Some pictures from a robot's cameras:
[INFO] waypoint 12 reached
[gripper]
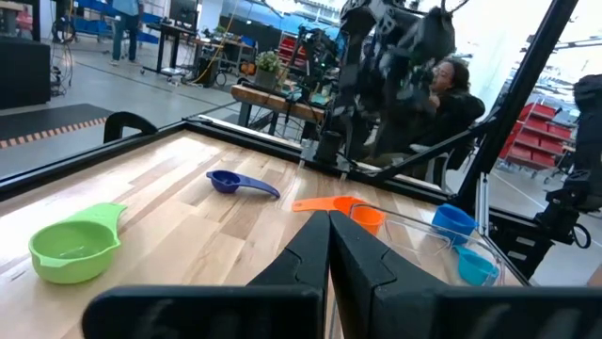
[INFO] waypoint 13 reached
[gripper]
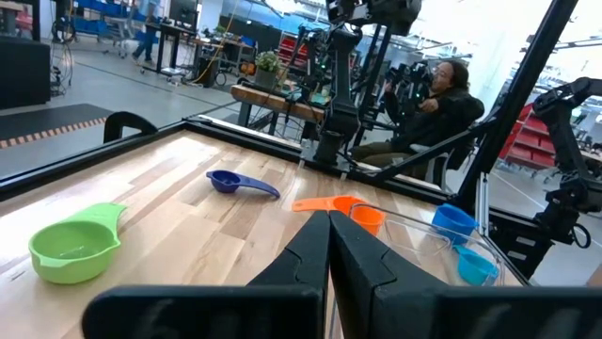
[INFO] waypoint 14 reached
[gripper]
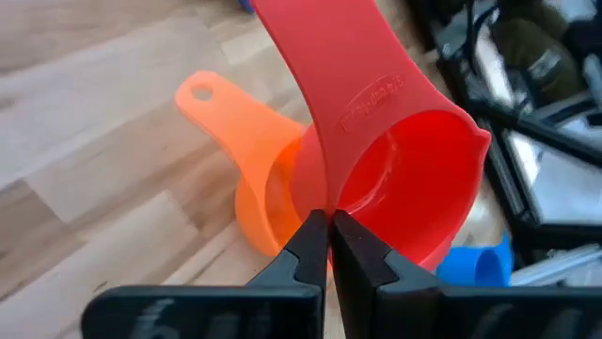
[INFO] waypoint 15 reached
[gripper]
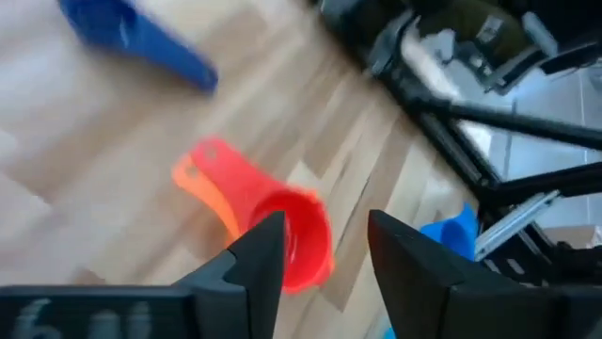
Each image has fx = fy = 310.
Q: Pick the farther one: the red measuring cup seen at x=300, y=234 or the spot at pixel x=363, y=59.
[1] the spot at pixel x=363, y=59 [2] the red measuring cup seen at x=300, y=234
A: 1
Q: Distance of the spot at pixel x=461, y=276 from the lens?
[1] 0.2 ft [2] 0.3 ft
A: 1
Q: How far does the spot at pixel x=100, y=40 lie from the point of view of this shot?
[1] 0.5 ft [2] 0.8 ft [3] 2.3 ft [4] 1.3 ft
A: 2
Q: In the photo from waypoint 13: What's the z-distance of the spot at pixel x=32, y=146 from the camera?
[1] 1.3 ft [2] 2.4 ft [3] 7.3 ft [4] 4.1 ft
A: 3
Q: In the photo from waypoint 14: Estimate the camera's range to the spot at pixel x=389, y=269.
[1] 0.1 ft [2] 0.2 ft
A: 2
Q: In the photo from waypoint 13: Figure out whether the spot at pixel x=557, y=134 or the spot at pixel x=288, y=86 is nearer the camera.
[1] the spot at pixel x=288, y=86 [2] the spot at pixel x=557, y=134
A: 2
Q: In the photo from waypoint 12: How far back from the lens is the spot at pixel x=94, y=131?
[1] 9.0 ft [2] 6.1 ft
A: 1
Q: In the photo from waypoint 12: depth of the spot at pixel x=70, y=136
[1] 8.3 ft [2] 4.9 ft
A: 1
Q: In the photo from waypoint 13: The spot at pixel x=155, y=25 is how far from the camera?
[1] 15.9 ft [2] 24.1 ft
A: 1
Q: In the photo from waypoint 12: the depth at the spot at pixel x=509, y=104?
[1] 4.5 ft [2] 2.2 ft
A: 2
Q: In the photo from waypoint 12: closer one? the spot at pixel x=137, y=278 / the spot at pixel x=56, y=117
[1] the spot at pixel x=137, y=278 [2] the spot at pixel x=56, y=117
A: 1
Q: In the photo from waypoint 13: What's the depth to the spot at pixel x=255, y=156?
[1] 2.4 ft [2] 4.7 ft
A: 1
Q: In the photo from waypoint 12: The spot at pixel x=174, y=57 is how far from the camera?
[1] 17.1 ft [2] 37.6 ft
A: 1
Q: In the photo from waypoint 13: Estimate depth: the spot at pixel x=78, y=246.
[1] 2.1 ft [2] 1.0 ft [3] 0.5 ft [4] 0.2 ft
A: 2
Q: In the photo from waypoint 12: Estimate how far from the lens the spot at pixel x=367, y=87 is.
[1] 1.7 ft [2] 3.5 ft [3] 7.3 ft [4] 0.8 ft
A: 1
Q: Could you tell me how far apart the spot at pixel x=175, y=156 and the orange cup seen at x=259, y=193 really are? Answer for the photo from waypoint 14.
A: 0.2 ft
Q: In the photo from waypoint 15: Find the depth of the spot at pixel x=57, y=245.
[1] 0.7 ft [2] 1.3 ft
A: 1
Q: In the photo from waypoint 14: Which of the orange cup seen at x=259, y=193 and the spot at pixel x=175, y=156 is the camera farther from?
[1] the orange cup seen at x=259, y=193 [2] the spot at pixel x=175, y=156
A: 2
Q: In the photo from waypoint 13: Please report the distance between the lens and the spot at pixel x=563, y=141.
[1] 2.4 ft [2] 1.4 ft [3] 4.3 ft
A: 1
